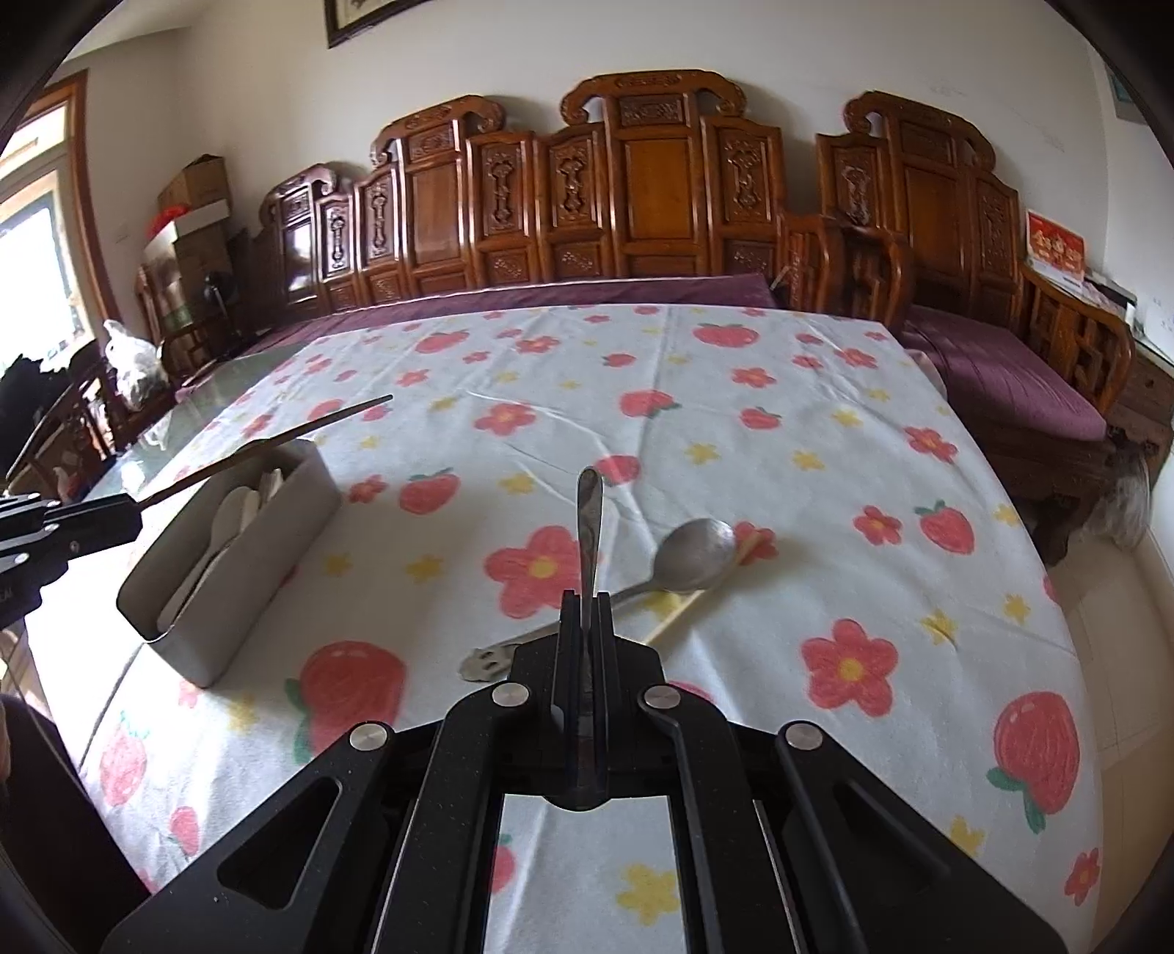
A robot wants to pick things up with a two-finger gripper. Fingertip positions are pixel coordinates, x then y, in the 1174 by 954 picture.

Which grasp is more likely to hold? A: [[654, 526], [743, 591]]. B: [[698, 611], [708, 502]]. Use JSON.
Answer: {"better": "A", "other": "slips"}

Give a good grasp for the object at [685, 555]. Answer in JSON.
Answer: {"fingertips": [[657, 525], [739, 593]]}

